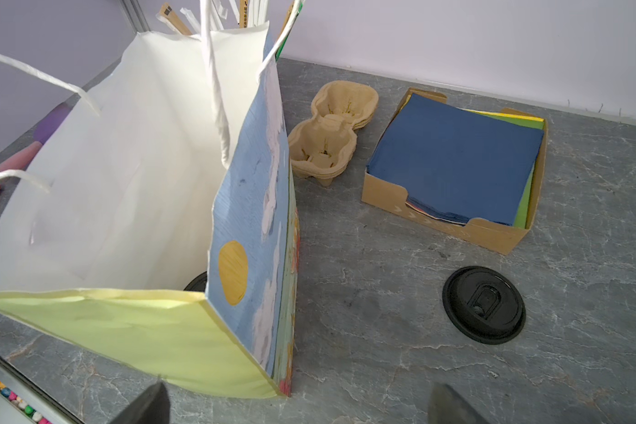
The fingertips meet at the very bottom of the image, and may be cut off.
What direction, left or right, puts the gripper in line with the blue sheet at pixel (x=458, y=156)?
right

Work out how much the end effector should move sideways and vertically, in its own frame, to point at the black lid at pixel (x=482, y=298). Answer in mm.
221 to the right / 146 down

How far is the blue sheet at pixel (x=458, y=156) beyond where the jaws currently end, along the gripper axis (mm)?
375

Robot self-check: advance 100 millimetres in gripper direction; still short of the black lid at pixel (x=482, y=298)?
yes

